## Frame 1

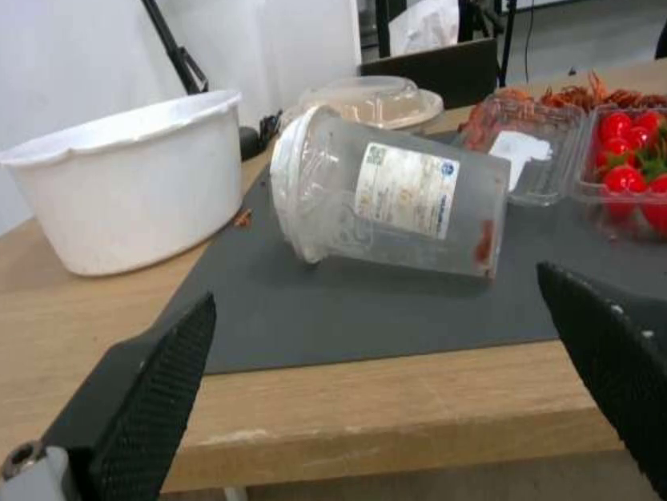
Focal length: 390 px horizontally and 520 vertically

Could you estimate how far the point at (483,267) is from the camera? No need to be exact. The camera sees the point at (483,267) at a depth of 24 centimetres.
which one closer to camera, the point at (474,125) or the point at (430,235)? For the point at (474,125) versus the point at (430,235), closer to the camera is the point at (430,235).
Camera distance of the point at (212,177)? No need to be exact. The point at (212,177) lies at roughly 38 centimetres from the camera.
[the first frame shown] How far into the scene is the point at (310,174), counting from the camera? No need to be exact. From the look of it, the point at (310,174) is 26 centimetres from the camera.
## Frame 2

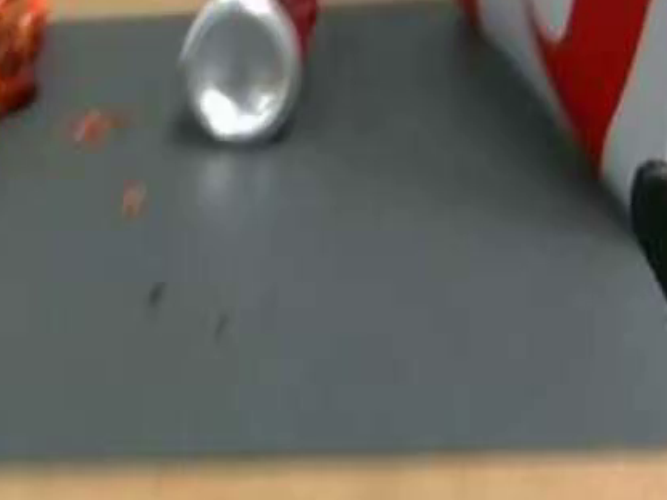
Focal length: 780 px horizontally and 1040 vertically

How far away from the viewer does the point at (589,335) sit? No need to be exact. The camera sees the point at (589,335) at a depth of 25 centimetres.
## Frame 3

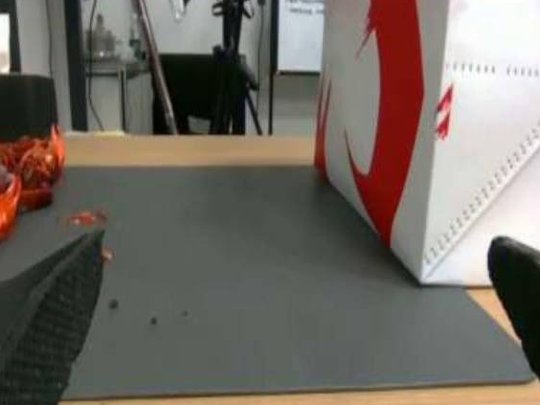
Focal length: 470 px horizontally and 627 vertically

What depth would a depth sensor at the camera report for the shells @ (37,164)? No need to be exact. Looking through the camera, the shells @ (37,164) are about 44 centimetres away.
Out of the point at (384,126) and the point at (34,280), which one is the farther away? Measured from the camera, the farther of the point at (384,126) and the point at (34,280) is the point at (384,126).
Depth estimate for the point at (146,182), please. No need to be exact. The estimated depth of the point at (146,182) from the camera is 50 centimetres.
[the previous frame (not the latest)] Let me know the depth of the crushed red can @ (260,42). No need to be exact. The crushed red can @ (260,42) appears at a camera distance of 35 centimetres.
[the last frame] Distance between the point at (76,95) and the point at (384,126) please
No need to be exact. The distance of the point at (76,95) from the point at (384,126) is about 125 centimetres.
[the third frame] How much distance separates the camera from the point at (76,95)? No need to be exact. The distance between the lens and the point at (76,95) is 137 centimetres.
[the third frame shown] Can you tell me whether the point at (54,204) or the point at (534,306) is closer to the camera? Of the point at (54,204) and the point at (534,306), the one in front from the camera's view is the point at (534,306).
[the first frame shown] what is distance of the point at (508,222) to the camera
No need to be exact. The point at (508,222) is at a depth of 31 centimetres.
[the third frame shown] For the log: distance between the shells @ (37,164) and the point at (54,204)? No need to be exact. Going straight from the shells @ (37,164) to the point at (54,204) covers 5 centimetres.
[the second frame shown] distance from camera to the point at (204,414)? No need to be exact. From the lens, the point at (204,414) is about 22 centimetres away.
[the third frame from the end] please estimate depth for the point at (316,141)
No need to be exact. The point at (316,141) sits 27 centimetres from the camera.
